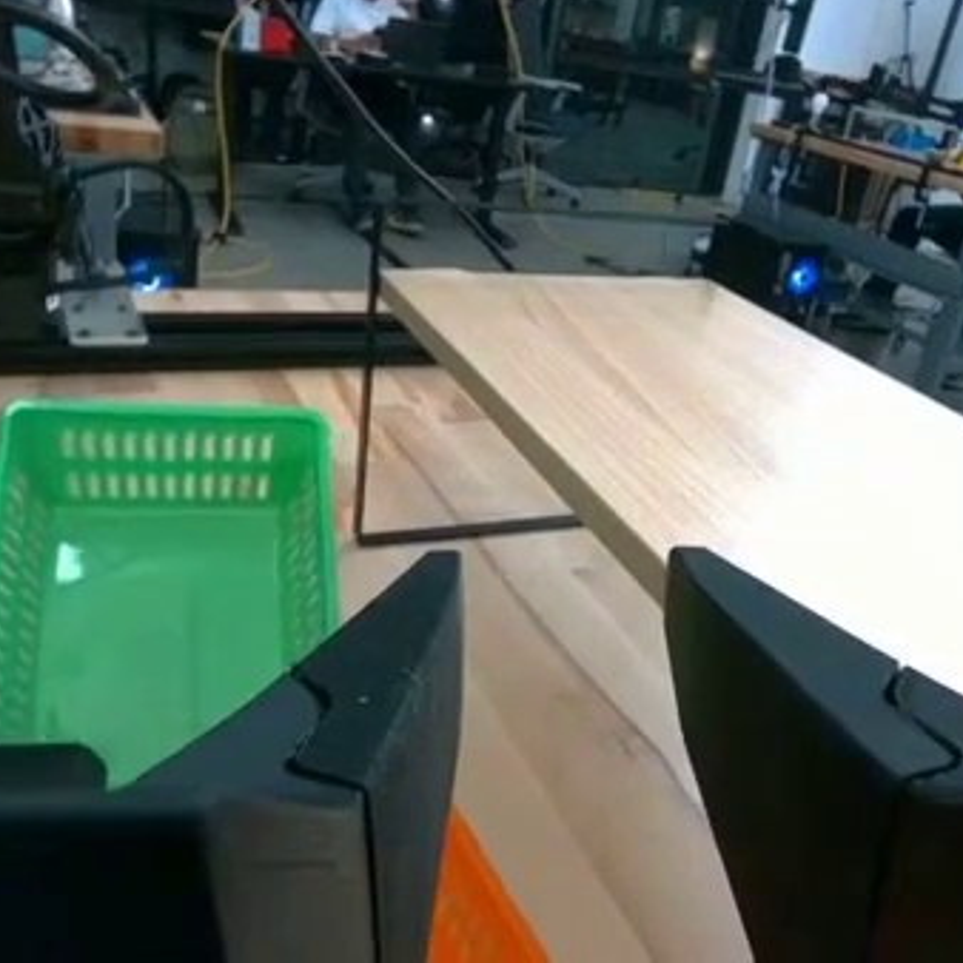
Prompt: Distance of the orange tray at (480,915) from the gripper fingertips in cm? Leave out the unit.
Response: 17.8

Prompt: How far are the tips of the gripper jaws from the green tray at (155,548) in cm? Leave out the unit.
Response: 33.8

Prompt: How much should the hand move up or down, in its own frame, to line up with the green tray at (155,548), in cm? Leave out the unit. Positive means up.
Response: -12.9

